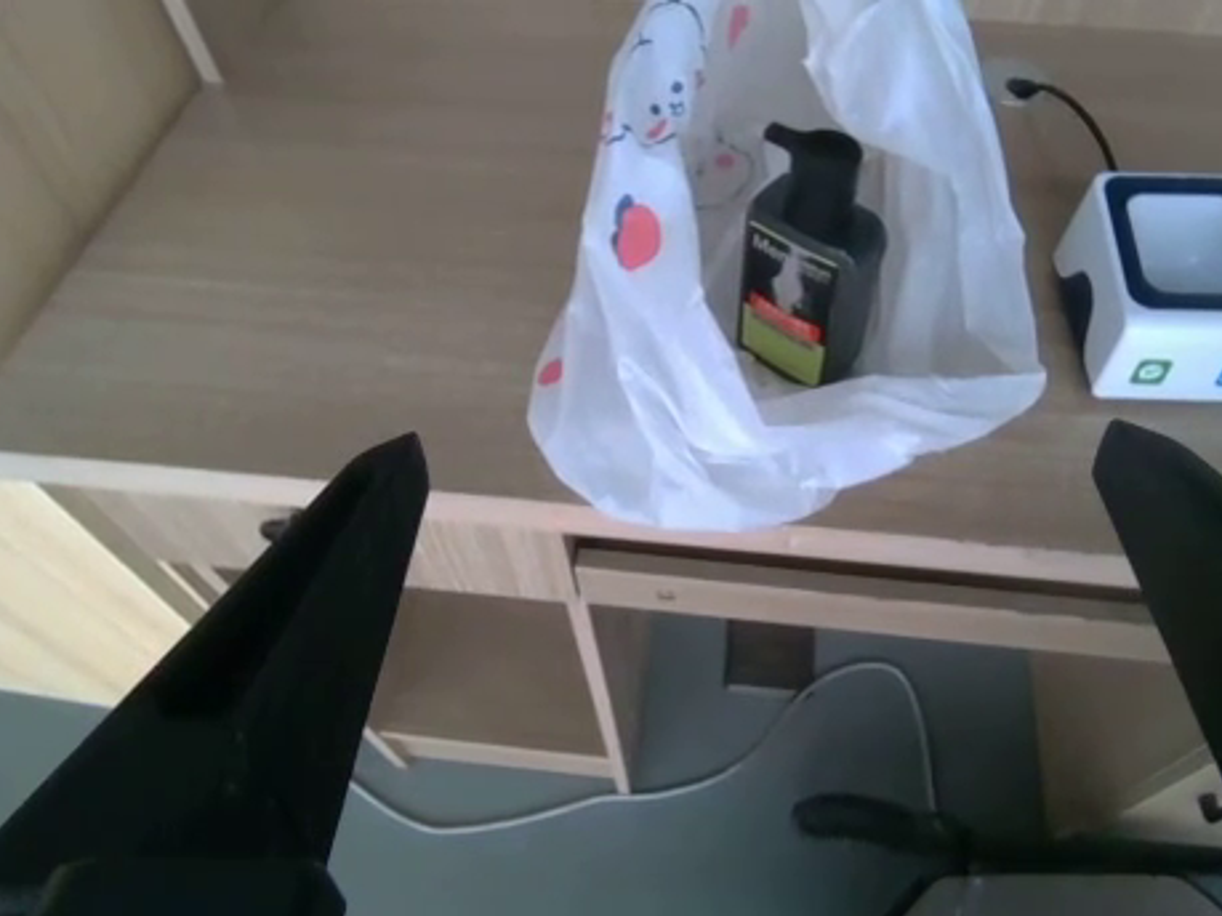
Would taping a card over the right half of the image leave the black bottle at column 815, row 235 mostly uncovered?
A: no
B: yes
-> A
Splitting the image down the middle, would the right piece hold more or less of the black bottle at column 815, row 235 than the left piece?
A: more
B: less
-> A
